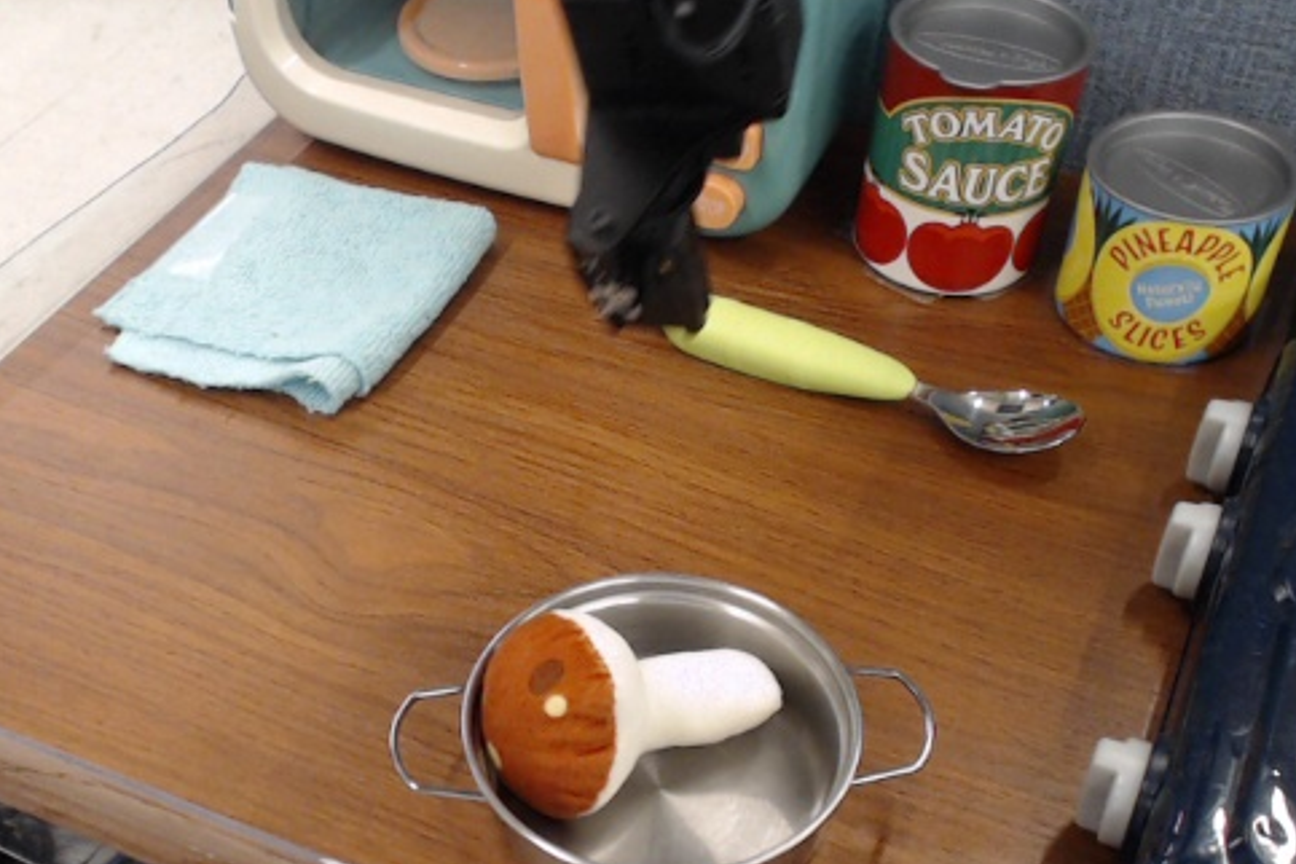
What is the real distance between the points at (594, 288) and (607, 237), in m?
0.022
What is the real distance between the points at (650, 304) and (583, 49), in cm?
7.4
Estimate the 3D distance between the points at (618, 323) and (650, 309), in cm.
0.9
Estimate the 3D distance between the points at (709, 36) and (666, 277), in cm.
5.9
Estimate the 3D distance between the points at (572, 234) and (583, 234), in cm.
2.0
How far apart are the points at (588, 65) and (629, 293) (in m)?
0.051
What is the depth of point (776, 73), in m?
0.353
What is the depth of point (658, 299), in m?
0.409
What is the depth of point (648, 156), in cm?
36.5
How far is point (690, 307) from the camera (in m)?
0.397
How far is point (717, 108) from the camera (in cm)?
36.6
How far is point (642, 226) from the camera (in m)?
0.372
